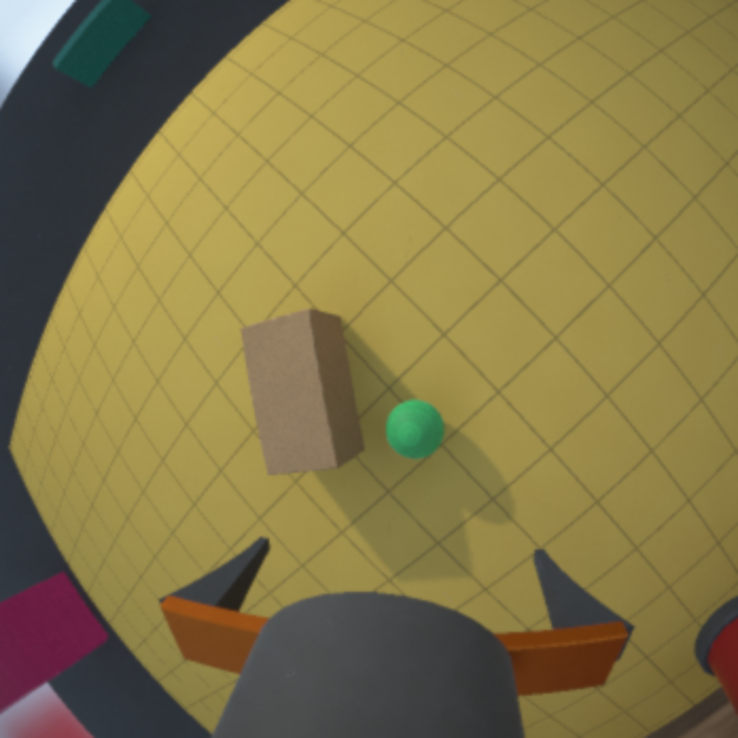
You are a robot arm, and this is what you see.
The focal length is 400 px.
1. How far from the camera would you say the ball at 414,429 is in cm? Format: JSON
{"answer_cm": 25}
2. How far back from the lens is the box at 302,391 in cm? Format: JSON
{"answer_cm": 25}
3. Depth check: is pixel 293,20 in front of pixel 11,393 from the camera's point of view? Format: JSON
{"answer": true}
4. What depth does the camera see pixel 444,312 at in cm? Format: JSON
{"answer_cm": 28}
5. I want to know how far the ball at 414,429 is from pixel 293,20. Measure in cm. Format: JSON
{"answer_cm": 44}
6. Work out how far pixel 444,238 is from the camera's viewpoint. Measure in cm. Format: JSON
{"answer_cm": 28}
